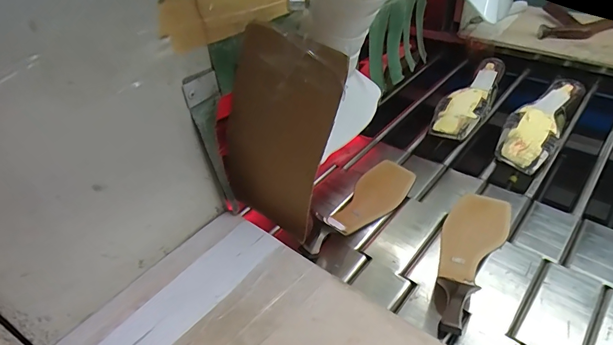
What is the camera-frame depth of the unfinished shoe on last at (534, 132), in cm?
65.1
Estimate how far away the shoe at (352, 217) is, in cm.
54.9
